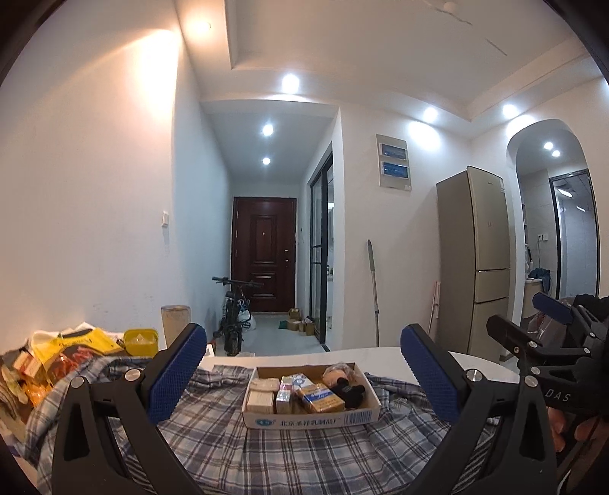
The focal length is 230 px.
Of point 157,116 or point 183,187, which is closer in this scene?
point 157,116

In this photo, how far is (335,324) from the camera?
76.42 inches

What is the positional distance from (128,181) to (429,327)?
2.404m

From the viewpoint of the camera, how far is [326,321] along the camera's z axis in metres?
2.816

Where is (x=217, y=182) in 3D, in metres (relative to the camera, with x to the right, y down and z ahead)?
(-1.120, -0.966, 2.770)

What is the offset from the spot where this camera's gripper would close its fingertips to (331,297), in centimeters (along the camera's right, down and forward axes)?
(32.5, 44.2, 261.5)

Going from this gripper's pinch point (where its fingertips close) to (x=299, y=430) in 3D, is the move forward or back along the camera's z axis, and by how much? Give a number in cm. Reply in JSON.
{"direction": "forward", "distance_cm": 19.1}

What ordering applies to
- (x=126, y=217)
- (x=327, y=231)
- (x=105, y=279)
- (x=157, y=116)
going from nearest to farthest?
(x=105, y=279) < (x=126, y=217) < (x=157, y=116) < (x=327, y=231)

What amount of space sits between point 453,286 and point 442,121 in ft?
5.504

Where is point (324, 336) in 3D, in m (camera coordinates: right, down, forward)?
(0.252, 0.986, 2.807)

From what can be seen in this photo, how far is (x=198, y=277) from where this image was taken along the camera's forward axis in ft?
6.958

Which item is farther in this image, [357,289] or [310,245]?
[310,245]

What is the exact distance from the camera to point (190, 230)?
73.87 inches

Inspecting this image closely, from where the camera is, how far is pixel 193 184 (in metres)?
1.849

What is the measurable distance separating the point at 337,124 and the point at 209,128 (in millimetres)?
1318

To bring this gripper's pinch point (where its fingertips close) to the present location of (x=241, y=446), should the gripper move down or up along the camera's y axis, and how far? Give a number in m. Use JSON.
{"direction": "down", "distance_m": 0.255}

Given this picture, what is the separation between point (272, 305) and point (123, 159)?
3.811 meters

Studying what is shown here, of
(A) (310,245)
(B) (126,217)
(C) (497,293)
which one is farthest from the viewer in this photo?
(A) (310,245)

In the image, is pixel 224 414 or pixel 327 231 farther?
pixel 327 231

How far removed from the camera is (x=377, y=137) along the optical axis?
1.805 m

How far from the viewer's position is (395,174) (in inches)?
71.63

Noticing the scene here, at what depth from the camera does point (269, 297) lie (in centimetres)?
430.7

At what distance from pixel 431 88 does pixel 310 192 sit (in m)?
2.367

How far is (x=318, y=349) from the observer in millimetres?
2604

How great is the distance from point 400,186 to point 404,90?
91.7 cm

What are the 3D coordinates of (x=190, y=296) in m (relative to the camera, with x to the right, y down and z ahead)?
(-1.009, 0.349, 1.883)

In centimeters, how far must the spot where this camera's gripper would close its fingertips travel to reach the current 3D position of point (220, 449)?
31.3
